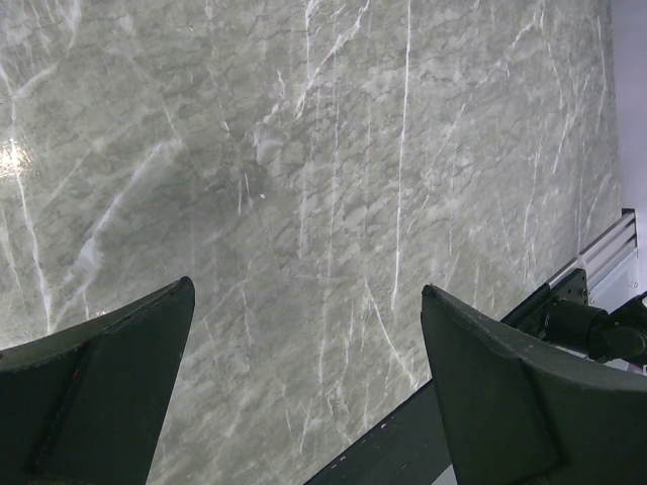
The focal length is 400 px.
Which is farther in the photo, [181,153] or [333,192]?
[333,192]

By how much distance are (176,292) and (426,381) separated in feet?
1.187

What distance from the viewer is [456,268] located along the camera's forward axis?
1.413 ft

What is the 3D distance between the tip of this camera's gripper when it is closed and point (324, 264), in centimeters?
18.8

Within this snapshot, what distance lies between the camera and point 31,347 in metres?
0.084

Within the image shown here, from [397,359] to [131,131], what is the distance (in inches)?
12.22

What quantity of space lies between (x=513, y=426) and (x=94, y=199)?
248mm

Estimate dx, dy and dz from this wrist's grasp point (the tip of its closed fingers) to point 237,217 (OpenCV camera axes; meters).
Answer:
(-0.056, -0.038, 0.141)

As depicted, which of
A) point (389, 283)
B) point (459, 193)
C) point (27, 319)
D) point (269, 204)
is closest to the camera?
point (27, 319)

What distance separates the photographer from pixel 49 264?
0.759 feet

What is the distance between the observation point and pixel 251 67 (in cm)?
28.3

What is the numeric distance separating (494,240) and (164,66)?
1.267 ft

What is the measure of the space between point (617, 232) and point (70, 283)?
75.4 centimetres

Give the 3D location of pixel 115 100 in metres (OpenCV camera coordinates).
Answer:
(-0.126, -0.088, 0.240)

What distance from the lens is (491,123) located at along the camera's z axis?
1.427 ft

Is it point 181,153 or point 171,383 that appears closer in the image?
point 171,383

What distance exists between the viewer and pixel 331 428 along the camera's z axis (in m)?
0.363

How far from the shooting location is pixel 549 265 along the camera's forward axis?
0.538m

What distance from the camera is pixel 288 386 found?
1.091ft

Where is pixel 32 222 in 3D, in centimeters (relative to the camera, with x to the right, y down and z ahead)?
(-16.6, -1.3, 22.5)

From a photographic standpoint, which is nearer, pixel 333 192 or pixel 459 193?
pixel 333 192

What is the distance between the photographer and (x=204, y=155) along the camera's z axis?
272 mm

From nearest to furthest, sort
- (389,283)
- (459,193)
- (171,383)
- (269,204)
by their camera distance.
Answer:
(171,383) → (269,204) → (389,283) → (459,193)

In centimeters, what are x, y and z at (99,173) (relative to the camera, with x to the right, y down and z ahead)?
(-13.6, -4.4, 24.0)

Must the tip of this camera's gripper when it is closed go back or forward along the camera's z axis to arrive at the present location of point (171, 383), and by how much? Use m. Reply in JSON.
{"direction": "back", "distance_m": 0.020}

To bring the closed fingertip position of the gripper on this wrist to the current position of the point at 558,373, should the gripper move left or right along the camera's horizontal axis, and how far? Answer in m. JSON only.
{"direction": "right", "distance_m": 0.048}

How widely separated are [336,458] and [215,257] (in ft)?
0.756
